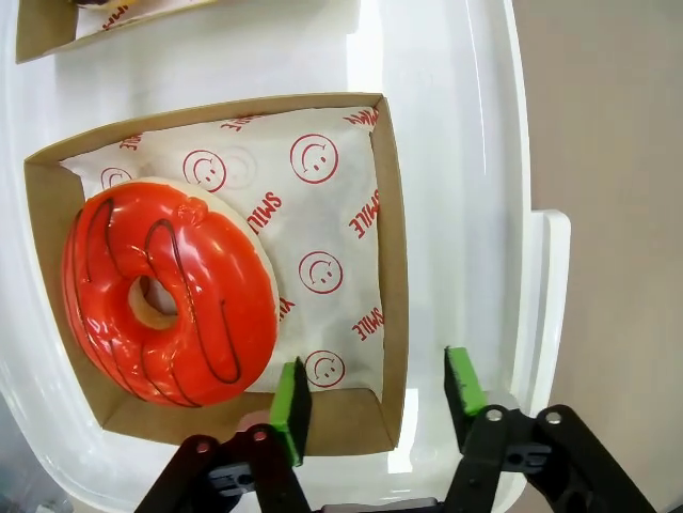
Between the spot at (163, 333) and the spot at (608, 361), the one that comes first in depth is the spot at (163, 333).
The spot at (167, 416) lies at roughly 15.5 cm from the camera.
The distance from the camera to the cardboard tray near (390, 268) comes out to 14.2 cm.
